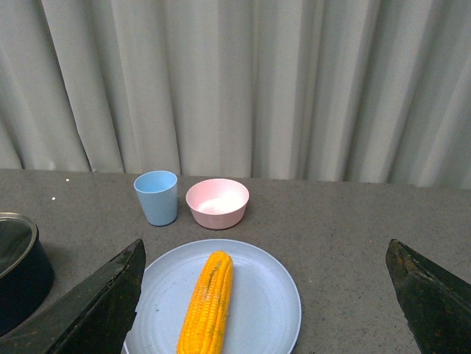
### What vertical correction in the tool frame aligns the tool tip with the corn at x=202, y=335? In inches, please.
down: 9.1 inches

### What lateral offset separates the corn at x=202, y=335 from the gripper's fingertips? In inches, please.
left: 1.8 inches

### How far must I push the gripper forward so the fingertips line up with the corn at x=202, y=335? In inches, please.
approximately 4.4 inches

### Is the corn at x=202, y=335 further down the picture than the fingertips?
yes

